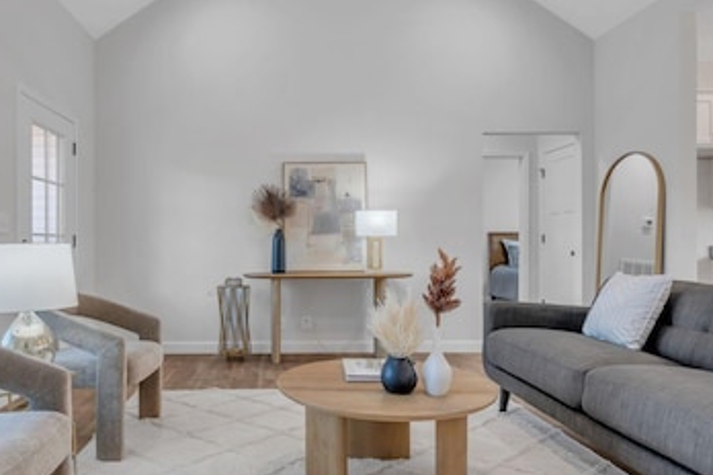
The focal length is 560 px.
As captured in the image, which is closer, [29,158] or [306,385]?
[306,385]

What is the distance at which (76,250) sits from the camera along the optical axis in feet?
14.4

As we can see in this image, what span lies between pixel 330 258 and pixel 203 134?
1.58 m

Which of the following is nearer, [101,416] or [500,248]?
[101,416]

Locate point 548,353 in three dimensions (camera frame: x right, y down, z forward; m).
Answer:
(0.92, 0.57, 2.84)

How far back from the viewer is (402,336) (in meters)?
2.15

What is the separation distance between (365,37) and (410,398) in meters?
3.82

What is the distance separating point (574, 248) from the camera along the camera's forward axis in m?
5.55

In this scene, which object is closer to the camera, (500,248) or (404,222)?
(404,222)

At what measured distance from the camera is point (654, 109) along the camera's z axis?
456 centimetres

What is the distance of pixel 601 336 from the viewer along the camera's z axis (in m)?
3.16

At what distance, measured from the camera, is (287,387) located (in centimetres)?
221

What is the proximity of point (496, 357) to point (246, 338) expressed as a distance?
2.23 metres

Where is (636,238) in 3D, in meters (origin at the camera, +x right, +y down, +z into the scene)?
(2.18, 0.02, 4.72)

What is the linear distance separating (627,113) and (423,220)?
1.85 m

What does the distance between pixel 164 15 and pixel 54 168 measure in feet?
5.83

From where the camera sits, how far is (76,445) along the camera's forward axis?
254 cm

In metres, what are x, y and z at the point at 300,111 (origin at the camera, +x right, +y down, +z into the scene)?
(-0.53, -1.12, 5.03)

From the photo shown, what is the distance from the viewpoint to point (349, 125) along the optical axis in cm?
508

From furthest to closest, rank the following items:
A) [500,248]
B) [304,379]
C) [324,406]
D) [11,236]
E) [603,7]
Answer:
[500,248]
[603,7]
[11,236]
[304,379]
[324,406]

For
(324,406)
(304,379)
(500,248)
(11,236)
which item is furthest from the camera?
(500,248)

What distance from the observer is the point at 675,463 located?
6.51ft

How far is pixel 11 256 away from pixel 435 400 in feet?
5.58
